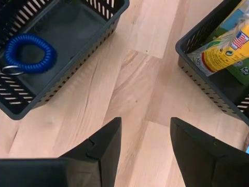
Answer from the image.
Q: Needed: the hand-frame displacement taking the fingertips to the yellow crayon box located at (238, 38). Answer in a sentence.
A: For the tool tip to get to the yellow crayon box located at (238, 38), move it 7.1 cm right, 5.1 cm up and 3.9 cm forward.
